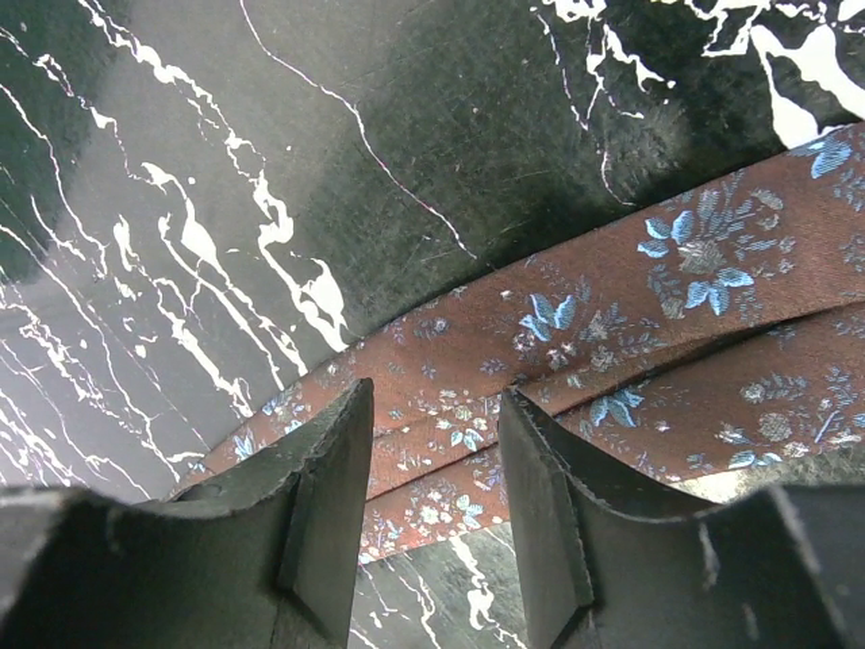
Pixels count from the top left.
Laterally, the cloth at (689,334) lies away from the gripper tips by 2 inches right.
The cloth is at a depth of 5 inches.
